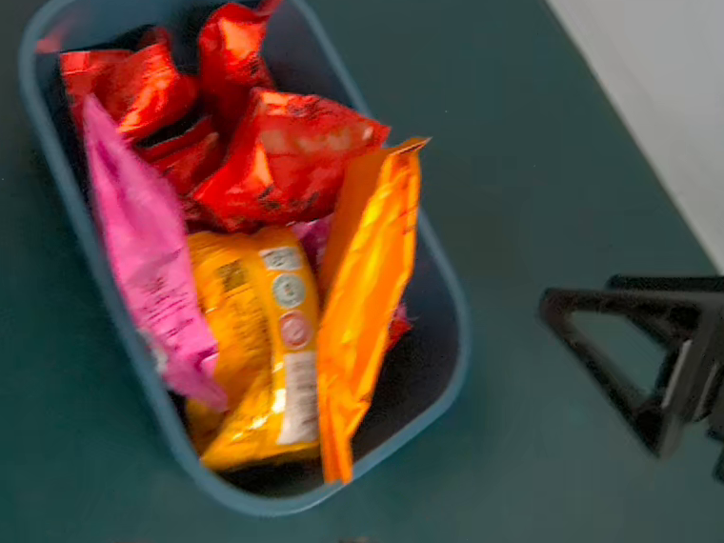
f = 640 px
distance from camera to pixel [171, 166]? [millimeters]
299mm
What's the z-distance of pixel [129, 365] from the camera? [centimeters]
30.4cm
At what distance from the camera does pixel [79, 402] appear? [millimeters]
288mm
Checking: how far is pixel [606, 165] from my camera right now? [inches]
20.8in
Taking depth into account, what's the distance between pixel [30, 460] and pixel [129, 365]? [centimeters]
5.9cm
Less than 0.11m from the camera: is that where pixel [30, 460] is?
Nope
